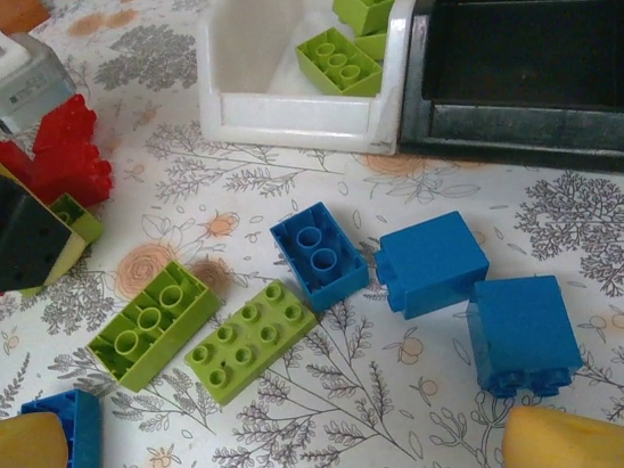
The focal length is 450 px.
Horizontal move in the image needed to bring the blue lego at [327, 264] to the lime green lego at [231, 358]: left.
direction to move the blue brick at [430, 261] to reach the blue lego at [327, 264], left or right: left
The vertical direction in the picture that takes the blue lego at [327, 264] to the lime green lego at [231, 358] is down.
Looking at the image, the lime green lego at [231, 358] is positioned relative to the blue brick at [430, 261] in this vertical direction: down.
